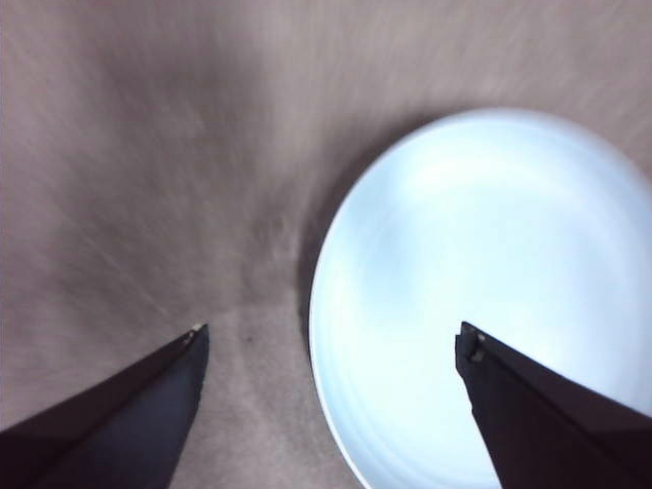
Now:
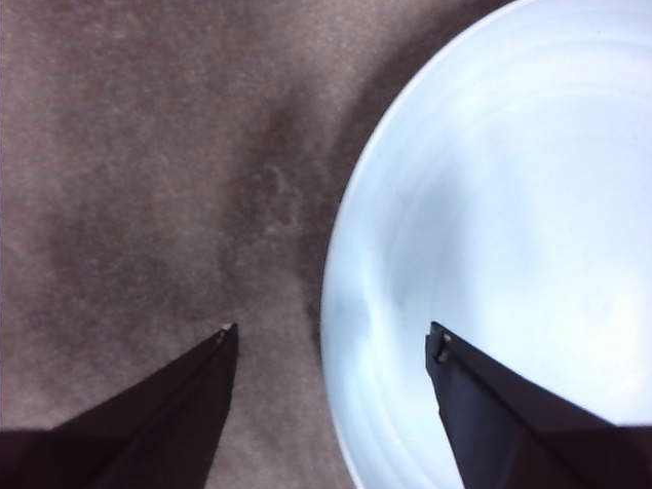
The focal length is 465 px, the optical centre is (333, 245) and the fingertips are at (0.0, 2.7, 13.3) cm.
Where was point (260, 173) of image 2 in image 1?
[272, 217]
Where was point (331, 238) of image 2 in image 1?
[318, 261]
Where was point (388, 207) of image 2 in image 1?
[357, 241]
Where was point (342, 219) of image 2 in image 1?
[326, 246]
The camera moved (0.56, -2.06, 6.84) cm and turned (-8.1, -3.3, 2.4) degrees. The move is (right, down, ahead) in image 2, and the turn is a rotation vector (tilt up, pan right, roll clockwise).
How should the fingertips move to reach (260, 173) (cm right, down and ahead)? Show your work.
Same point in image 1: (272, 217)
Lens distortion: small
With the camera's turn undone = (272, 217) rotated by (8.1, 3.3, -2.4) degrees = (296, 152)
Disparity in x = 296 − 260 = 36 px
Pixels from centre = 296 − 333 = -37 px
Depth = (focal length × move right − pixels from centre × move ahead) / disparity = (465 × 0.56 − (-37) × 6.84) / 36 = (260.4 − (-253.08)) / 36 = 513.48 / 36 = 14.3 cm
Right of the camera = (x − centre x) × depth / focal length = (260 − 333) × 14.3 / 465 = -2.2 cm
Down from the camera = (y − centre y) × depth / focal length = (173 − 245) × 14.3 / 465 = -2.2 cm
From the fingertips = (right, down, depth) − fingertips = (-2.2, -2.2, 14.3) − (0.0, 2.7, 13.3) = (-2.2, -4.9, 1.0) cm
If I closed now, would that point be between the fingertips? no
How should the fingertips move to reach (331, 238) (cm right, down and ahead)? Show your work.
Same point in image 1: (318, 261)
Lens distortion: small
With the camera's turn undone = (318, 261) rotated by (8.1, 3.3, -2.4) degrees = (344, 195)
Disparity in y = 195 − 238 = -43 px
Pixels from centre = 195 − 245 = -50 px
Depth = (focal length × move down − pixels from centre × move ahead) / disparity = (465 × (-2.06) − (-50) × 6.84) / (-43) = (-957.9 − (-342)) / (-43) = -615.9 / (-43) = 14.3 cm
Right of the camera = (x − centre x) × depth / focal length = (331 − 333) × 14.3 / 465 = -0.1 cm
Down from the camera = (y − centre y) × depth / focal length = (238 − 245) × 14.3 / 465 = -0.2 cm
From the fingertips = (right, down, depth) − fingertips = (-0.1, -0.2, 14.3) − (0.0, 2.7, 13.3) = (-0.1, -2.9, 1.0) cm
If I closed now, would that point be between the fingertips? no
